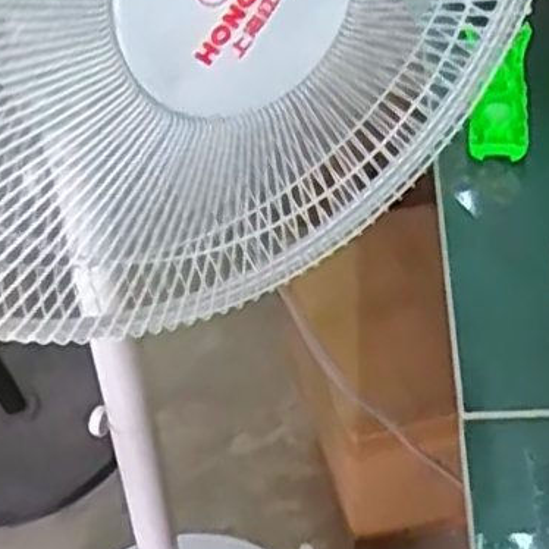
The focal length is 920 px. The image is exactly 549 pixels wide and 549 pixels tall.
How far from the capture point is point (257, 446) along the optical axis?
1.382 m

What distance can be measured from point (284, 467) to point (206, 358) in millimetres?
307

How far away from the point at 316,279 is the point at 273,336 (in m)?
0.358

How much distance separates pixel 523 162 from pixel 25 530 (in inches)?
37.57

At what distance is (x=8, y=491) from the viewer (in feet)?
4.463

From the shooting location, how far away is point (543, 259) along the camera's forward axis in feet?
1.996

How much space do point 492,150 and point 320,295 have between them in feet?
1.822

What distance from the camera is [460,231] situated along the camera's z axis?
64.1 centimetres

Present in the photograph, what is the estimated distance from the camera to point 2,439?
1.449 meters

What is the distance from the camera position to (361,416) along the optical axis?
42.01 inches

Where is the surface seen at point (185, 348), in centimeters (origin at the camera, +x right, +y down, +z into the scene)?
(-15.4, 13.0, 160.4)

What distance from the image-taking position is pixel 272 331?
1.567 meters

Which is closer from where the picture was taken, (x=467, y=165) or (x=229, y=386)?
(x=467, y=165)

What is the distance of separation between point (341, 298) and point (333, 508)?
0.318 meters

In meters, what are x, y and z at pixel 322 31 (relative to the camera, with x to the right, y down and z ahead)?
(0.020, -0.099, 0.384)

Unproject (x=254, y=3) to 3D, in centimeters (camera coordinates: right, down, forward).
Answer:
(-0.7, -10.3, 36.0)

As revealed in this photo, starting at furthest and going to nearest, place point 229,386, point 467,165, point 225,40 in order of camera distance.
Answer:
point 229,386 → point 467,165 → point 225,40

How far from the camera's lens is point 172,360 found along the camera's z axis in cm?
159.6

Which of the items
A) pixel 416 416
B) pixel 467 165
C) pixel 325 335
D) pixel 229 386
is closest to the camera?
pixel 467 165

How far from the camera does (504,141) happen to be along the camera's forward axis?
2.249ft

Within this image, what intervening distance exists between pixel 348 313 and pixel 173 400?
17.38 inches

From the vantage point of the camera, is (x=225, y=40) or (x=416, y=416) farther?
(x=416, y=416)
